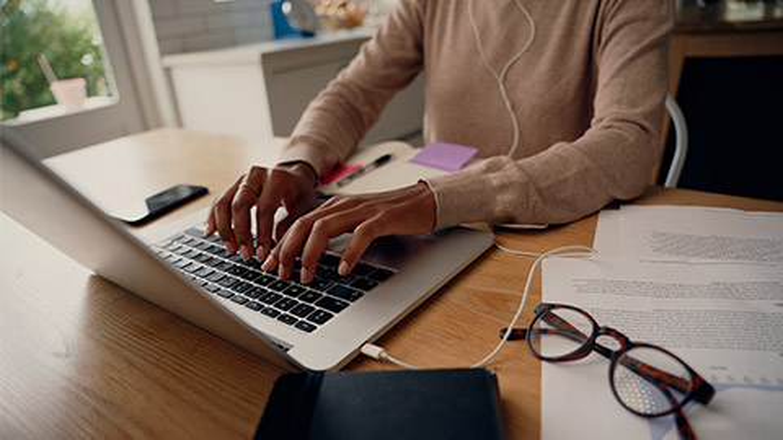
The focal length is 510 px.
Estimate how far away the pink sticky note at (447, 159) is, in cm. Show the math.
Opposite edges: (410, 160), (477, 150)
Physical size across the line of sight ≈ 12.6 cm
Apparent size = √((477 - 410)² + (160 - 150)²) = 68 px
Depth = focal length · physical size / apparent size = 510 · 12.6 / 68 = 94.5 cm
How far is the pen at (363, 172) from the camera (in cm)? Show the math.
Opposite edges: (335, 185), (392, 155)
Physical size across the line of sight ≈ 11.6 cm
Apparent size = √((392 - 335)² + (185 - 155)²) = 64 px
Depth = focal length · physical size / apparent size = 510 · 11.6 / 64 = 92.4 cm
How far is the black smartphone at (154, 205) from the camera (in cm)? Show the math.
Opposite edges: (122, 222), (200, 185)
Physical size across the line of sight ≈ 14.2 cm
Apparent size = √((200 - 122)² + (222 - 185)²) = 86 px
Depth = focal length · physical size / apparent size = 510 · 14.2 / 86 = 84.2 cm
